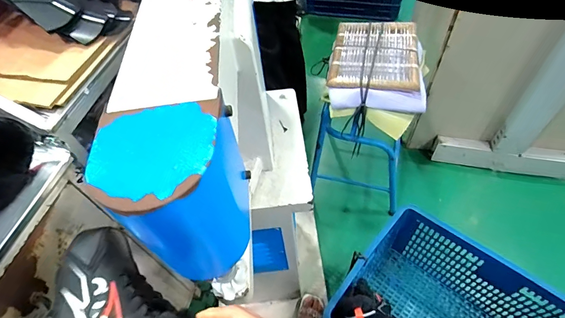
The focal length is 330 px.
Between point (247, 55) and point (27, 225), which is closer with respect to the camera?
point (247, 55)

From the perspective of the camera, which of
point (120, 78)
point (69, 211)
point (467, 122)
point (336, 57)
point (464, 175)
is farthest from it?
point (464, 175)

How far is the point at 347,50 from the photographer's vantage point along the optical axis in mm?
955

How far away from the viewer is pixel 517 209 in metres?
1.357

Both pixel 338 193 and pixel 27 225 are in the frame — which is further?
pixel 338 193

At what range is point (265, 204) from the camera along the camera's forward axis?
0.554m

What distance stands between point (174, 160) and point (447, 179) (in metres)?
1.300

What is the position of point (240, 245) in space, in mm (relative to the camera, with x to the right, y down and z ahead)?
(-42, 87, 331)

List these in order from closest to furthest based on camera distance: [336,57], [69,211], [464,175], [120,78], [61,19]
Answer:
[120,78] → [69,211] → [61,19] → [336,57] → [464,175]

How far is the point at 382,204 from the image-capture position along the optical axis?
1.256 m

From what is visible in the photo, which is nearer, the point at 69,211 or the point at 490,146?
the point at 69,211

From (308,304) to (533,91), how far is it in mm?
967

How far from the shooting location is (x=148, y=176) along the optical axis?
25.1cm

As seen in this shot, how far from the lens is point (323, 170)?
1430mm

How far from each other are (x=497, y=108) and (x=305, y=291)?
2.946 feet

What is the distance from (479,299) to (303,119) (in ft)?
3.115

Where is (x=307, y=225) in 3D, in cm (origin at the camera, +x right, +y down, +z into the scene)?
(9.2, 24.2, 118.4)

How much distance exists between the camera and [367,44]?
961mm

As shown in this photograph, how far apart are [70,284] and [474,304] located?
1.093 metres

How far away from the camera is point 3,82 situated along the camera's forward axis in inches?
22.11

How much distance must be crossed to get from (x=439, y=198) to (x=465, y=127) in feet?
0.932

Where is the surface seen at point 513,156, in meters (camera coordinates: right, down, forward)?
(0.852, -0.010, 1.207)

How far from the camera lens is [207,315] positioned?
0.351 metres
